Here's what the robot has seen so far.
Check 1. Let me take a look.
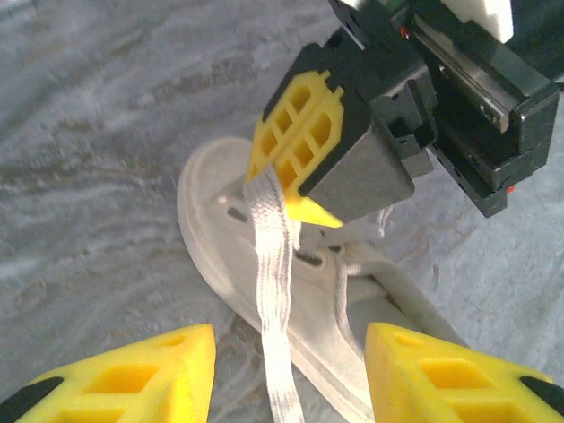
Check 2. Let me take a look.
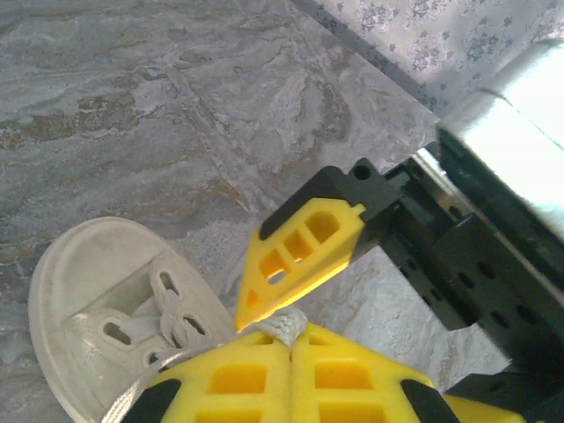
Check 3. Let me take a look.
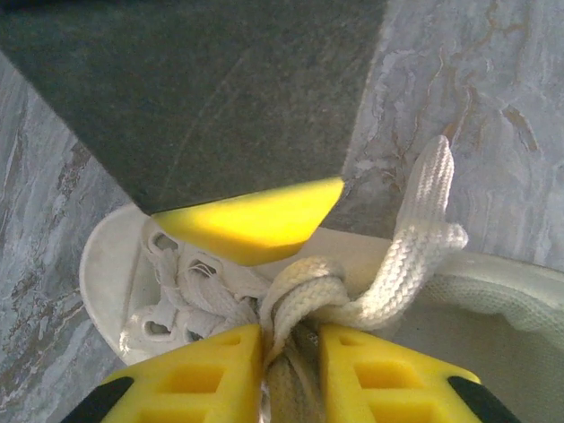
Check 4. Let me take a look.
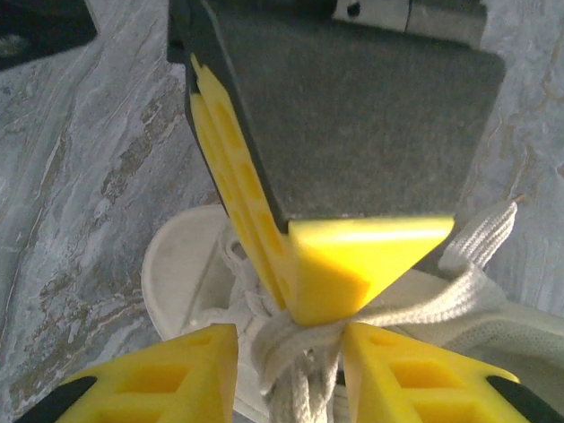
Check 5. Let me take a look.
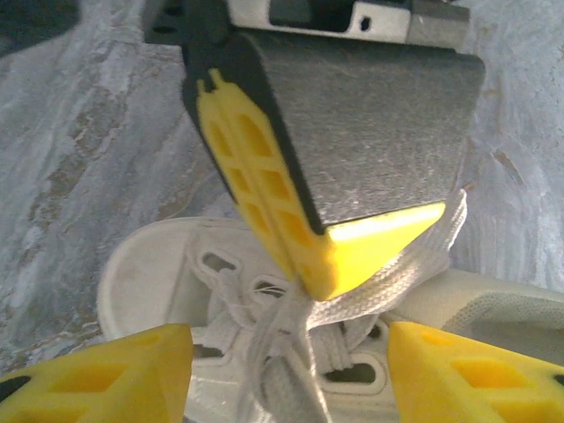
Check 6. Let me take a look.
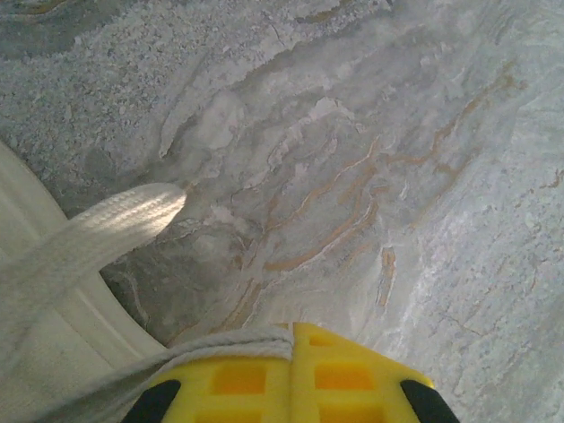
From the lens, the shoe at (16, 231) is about 0.119 metres away.
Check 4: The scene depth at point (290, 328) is 0.088 metres.
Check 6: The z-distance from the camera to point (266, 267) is 0.141 metres.
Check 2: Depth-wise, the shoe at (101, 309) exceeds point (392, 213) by 0.054 metres.
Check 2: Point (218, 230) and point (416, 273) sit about 0.188 metres from each other.
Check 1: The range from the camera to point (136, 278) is 0.260 metres.
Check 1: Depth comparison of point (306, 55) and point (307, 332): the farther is point (307, 332).
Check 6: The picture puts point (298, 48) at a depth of 0.148 metres.
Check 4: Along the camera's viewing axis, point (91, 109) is 0.334 metres out.
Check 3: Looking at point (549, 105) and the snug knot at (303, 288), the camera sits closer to the snug knot at (303, 288).
